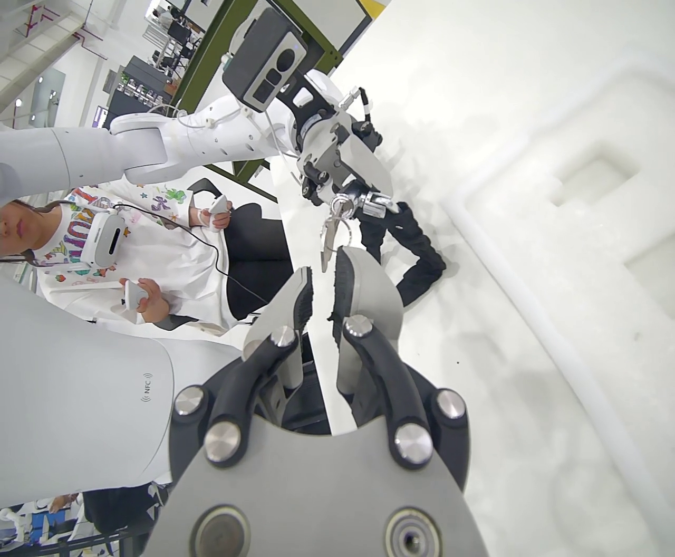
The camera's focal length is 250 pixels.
> I want to know how far point (386,318) is from the camera. Measure in centimetres. Tell me briefly.
Relative to the camera, point (386,318) sits at a depth of 9.8 cm.
> Now find how far point (477,378) is from point (386,318). Measure in centimetres. Tell me briefly.
In the real scene, point (386,318) and point (477,378) are separated by 20.8 cm, point to point.
> What's the range from the camera to point (526,506) (centimetres)? Tell me briefly.
Point (526,506) sits 18.7 cm from the camera.
> Verify: point (253,93) has smaller depth from the camera than point (241,173). Reply YES or NO.
YES.
